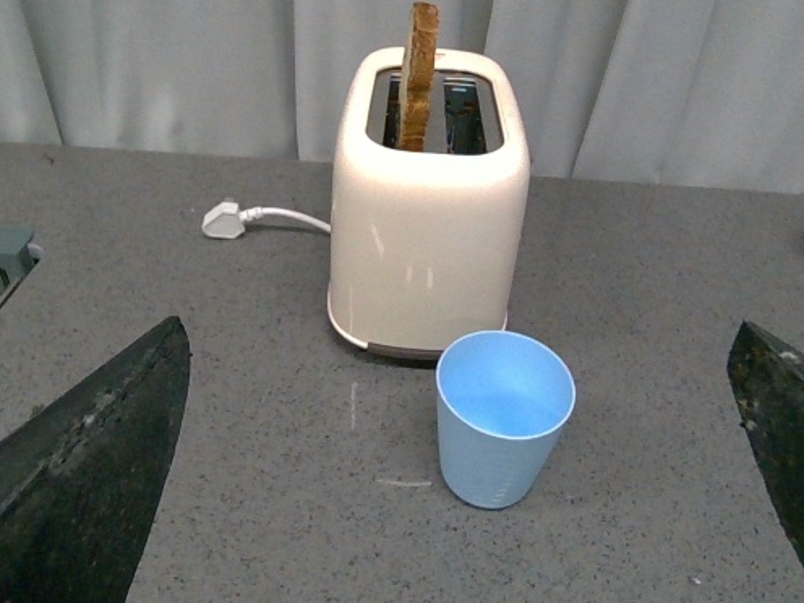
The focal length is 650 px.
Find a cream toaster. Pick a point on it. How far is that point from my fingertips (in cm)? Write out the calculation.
Where the fingertips would meet: pixel (460, 341), depth ~ 10.2 cm
Cream toaster: pixel (428, 216), depth ~ 40.2 cm
Forward = object depth - fingertip depth = 40.2 - 10.2 = 30.0 cm
Right of the fingertips ~ 1.1 cm
Down from the fingertips ~ -2.3 cm
Distance = sqrt(forward**2 + right**2 + down**2) = sqrt(30.0**2 + 1.1**2 + (-2.3)**2) = 30.1 cm
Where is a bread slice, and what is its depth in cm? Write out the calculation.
Pixel: (420, 75)
Edges: (410, 149), (425, 2)
Span in the image = sqrt((425 - 410)**2 + (149 - 2)**2) = 148 px
Real span ~ 9.5 cm
Depth = focal length * real span / span in the image = 650 * 9.5 / 148 = 41.7 cm
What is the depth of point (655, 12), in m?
0.604
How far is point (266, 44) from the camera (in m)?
0.669
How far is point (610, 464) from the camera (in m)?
0.416
